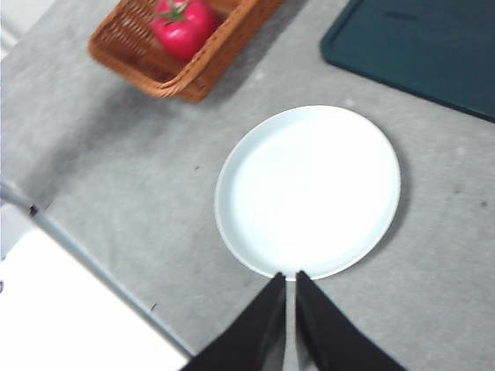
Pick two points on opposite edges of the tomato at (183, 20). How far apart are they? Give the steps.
True size ≈ 7.6 cm
Edge pixels: (161, 43), (204, 0)
Size in the image = √((204 − 161)² + (43 − 0)²) = 61 px
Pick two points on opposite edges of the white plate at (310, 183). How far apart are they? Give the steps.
True size ≈ 18.5 cm
Edge pixels: (216, 192), (399, 192)
Size in the image = 399 − 216 = 183 px
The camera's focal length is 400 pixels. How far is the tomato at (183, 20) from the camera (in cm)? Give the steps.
Distance = focal length × true size ÷ size in the image = 400 × 7.6 ÷ 61 = 49.8 cm
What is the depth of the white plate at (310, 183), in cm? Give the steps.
Distance = focal length × true size ÷ size in the image = 400 × 18.5 ÷ 183 = 40.4 cm
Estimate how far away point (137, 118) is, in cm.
52.4
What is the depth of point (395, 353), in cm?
32.1
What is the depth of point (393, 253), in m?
0.35
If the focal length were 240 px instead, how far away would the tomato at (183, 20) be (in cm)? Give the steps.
Distance = focal length × true size ÷ size in the image = 240 × 7.6 ÷ 61 = 29.9 cm
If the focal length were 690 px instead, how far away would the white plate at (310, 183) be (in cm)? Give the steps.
Distance = focal length × true size ÷ size in the image = 690 × 18.5 ÷ 183 = 69.8 cm
